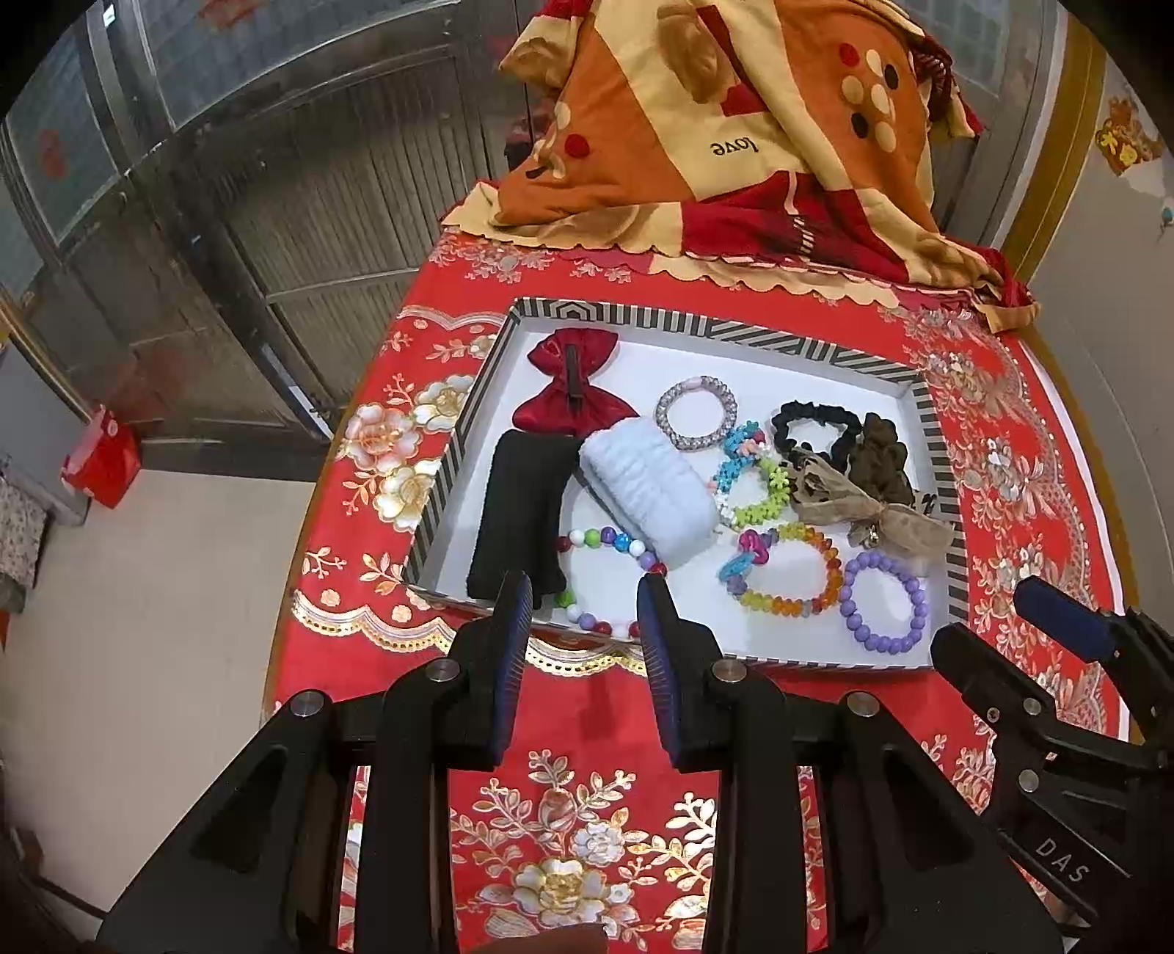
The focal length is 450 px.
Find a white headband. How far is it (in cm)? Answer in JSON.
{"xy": [650, 492], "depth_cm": 24.0}
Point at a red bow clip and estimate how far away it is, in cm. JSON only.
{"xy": [569, 382], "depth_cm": 29.6}
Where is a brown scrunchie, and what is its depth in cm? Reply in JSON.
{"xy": [885, 461], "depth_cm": 25.7}
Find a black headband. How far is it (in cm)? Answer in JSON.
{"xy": [523, 505], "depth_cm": 24.0}
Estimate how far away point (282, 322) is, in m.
0.903
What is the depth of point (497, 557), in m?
0.230
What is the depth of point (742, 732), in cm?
6.3
